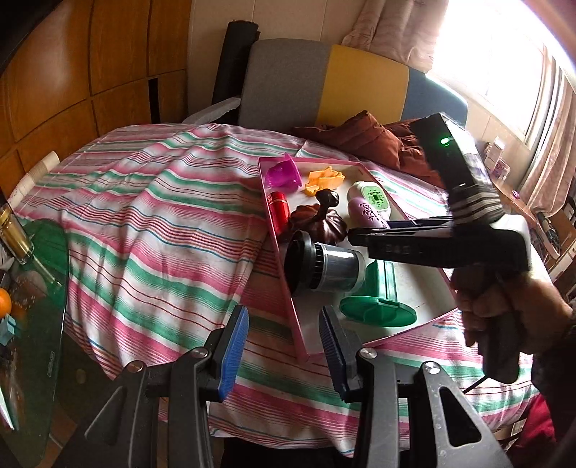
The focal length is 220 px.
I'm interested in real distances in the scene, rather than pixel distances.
the spot at pixel 347,392 distance from the spot at pixel 462,197:
12 cm
the spot at pixel 447,316 distance from the spot at pixel 129,355:
31 cm
the spot at pixel 434,264 distance from the spot at pixel 203,365:
13 cm
viewer distance to the spot at pixel 203,365:
7 cm
